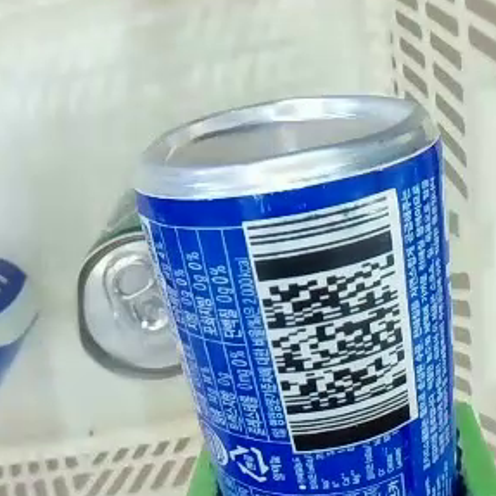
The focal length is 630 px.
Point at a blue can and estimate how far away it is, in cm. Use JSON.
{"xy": [315, 389], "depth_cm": 10.1}
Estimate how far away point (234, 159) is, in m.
0.093
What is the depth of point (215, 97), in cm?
30.3
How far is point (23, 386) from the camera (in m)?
0.333
